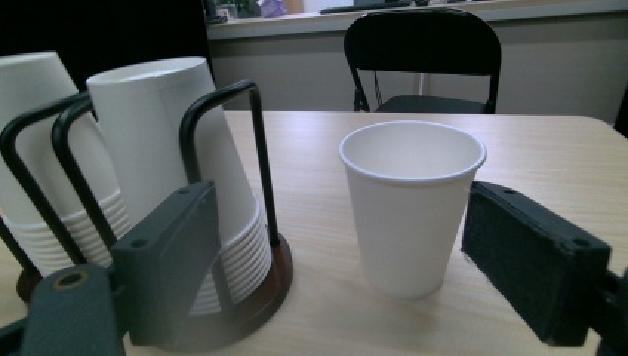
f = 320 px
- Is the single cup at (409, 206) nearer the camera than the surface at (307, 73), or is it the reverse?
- Comparing the single cup at (409, 206) with the surface at (307, 73), the nearer to the camera is the single cup at (409, 206).
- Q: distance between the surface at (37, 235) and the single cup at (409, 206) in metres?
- Taking depth into account, the surface at (37, 235) and the single cup at (409, 206) are 0.214 m apart.
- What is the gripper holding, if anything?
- Nothing is firmly gripped
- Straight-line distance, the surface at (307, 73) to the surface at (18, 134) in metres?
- The Euclidean distance from the surface at (307, 73) to the surface at (18, 134) measures 1.522 m.
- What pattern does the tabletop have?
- The tabletop has a light wood-grain pattern.
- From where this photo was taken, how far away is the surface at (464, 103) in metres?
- Seen from the camera, the surface at (464, 103) lies at a depth of 1.161 m.
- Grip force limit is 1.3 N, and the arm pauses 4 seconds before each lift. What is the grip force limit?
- 1.3 N
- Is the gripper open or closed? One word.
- Open
